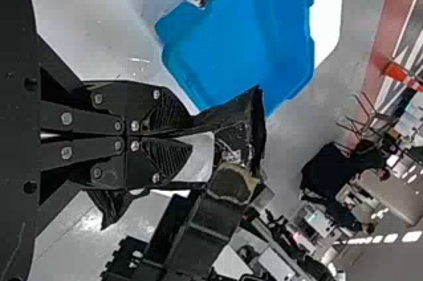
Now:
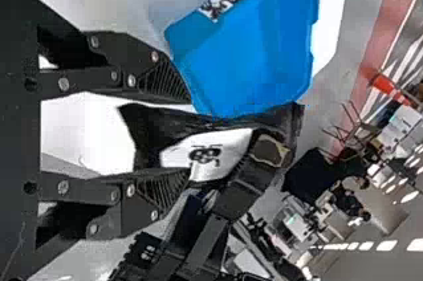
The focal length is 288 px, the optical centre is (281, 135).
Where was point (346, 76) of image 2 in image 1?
[357, 66]
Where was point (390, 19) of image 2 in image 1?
[398, 3]
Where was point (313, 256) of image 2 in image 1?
[338, 251]
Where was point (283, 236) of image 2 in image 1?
[306, 233]
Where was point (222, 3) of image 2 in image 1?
out of view
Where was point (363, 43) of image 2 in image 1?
[372, 31]
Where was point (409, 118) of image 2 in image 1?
out of view
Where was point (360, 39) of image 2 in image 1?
[367, 27]
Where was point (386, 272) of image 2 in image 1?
[413, 263]
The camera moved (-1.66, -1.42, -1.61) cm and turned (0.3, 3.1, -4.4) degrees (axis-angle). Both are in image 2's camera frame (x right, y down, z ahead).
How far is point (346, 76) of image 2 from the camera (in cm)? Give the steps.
Same point in image 1: (357, 66)
Lens distortion: small
Without the rotation = (357, 66) rotated by (-0.3, -3.1, 4.4) degrees = (345, 74)
Parallax in y = 74 - 76 = -2 px, too small to triangulate
Depth by eye ≈ 379.8 cm
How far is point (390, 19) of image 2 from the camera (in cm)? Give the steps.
Same point in image 1: (398, 3)
Lens distortion: small
Without the rotation = (398, 3) rotated by (-0.3, -3.1, 4.4) degrees = (389, 16)
Parallax in y = 16 - 19 = -3 px, too small to triangulate
Depth by eye ≈ 344.8 cm
